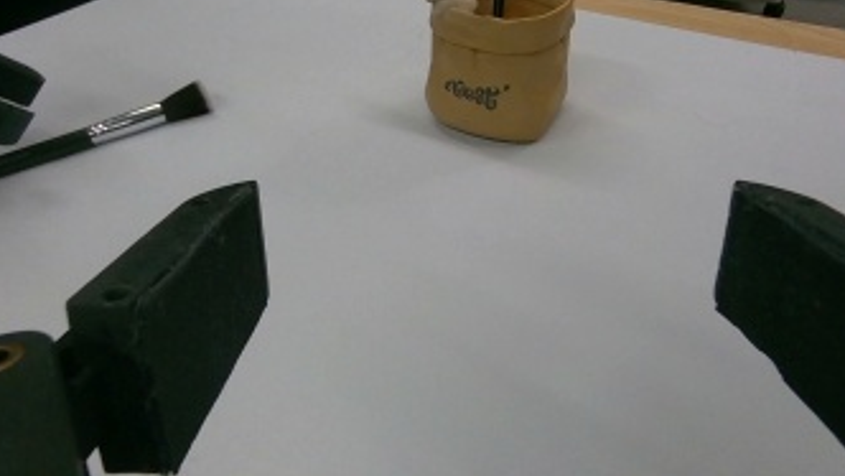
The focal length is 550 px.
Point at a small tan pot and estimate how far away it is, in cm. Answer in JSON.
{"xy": [497, 77], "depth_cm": 29.0}
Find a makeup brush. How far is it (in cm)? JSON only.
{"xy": [181, 105], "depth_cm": 36.1}
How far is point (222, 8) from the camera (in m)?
0.51
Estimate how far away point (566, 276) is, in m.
0.24
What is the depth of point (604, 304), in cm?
23.0
